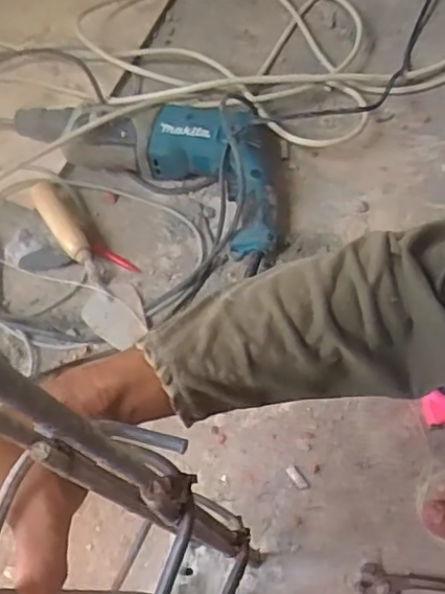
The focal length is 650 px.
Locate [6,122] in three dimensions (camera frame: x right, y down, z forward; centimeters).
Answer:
(-29.5, -23.7, 92.0)

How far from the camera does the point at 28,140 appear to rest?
0.92m

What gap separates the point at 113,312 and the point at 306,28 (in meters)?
0.53

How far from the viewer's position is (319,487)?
0.72 meters

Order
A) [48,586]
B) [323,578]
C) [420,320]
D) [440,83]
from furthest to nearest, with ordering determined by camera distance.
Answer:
1. [440,83]
2. [323,578]
3. [420,320]
4. [48,586]

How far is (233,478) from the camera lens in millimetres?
736

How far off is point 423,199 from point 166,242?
0.35 metres

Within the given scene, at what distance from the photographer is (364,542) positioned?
0.69 meters

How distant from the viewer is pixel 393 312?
402 millimetres

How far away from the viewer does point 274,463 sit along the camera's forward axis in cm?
73.7

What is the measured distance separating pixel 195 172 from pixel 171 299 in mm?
182

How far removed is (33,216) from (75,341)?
180mm

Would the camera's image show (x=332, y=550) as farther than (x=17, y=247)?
No

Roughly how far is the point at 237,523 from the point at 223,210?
48.0 centimetres

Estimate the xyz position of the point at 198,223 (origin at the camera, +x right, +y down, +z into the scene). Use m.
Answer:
(-0.031, -0.097, 0.878)

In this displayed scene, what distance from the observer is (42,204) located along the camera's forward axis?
33.51 inches

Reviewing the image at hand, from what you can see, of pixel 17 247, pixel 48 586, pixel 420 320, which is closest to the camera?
pixel 48 586

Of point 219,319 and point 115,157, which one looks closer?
point 219,319

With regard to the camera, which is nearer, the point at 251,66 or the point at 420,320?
the point at 420,320

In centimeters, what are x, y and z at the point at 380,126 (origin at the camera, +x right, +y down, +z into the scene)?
(22.8, -24.4, 94.5)

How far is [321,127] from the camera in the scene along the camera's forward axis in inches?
36.79

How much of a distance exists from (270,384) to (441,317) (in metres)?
0.11

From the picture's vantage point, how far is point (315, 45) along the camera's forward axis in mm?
999
